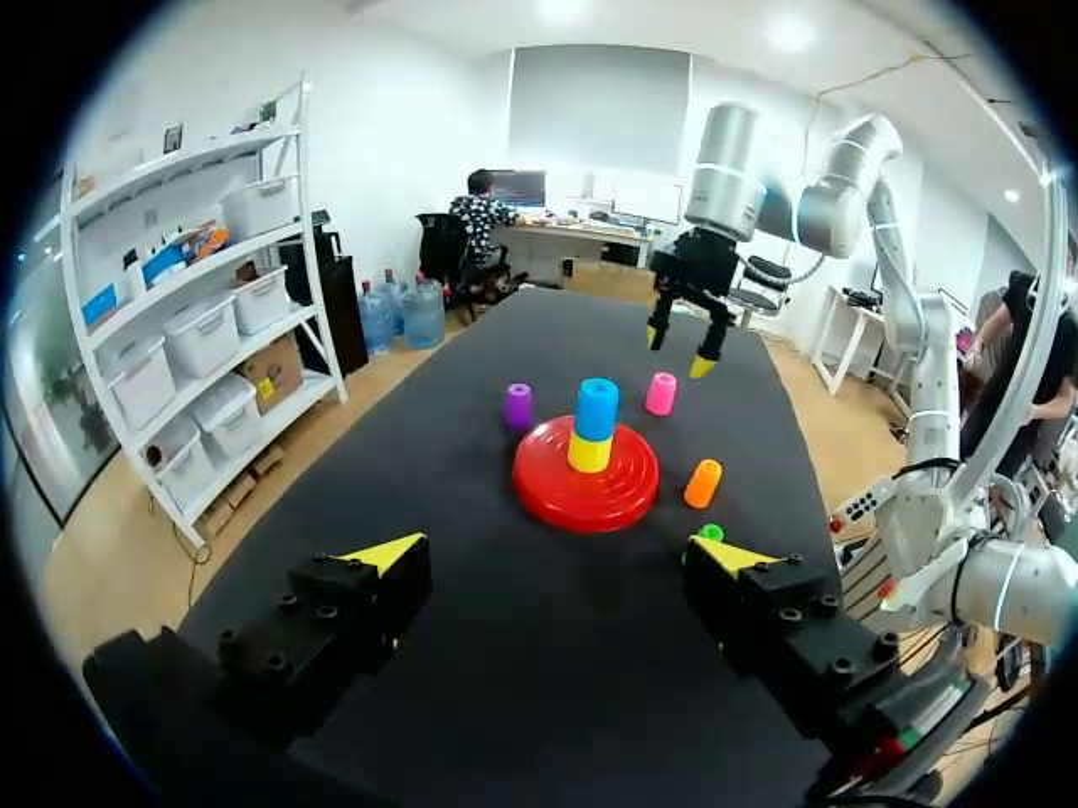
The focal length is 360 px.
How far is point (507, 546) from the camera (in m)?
0.333
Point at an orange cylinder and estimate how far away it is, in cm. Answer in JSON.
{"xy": [701, 487], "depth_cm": 37.0}
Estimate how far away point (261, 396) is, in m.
1.193
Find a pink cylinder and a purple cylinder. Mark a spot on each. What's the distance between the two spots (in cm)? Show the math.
Pink cylinder: at (664, 386), depth ≈ 50.4 cm
Purple cylinder: at (517, 396), depth ≈ 45.6 cm
Difference across the image ≈ 20.9 cm
Depth difference = 50.4 − 45.6 = 4.8 cm
Distance = √(difference across the image² + depth difference²) = √(20.9² + 4.8²) = 21.4 cm
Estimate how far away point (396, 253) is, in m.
2.183
